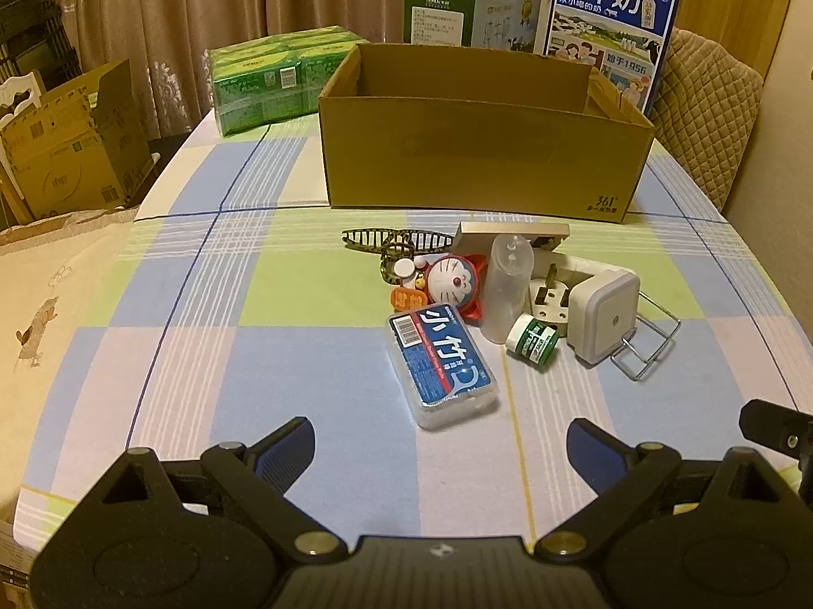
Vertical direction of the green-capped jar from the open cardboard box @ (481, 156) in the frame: down
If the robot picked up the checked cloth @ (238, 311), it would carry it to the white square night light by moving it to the right in the frame.
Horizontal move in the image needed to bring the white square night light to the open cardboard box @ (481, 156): left.
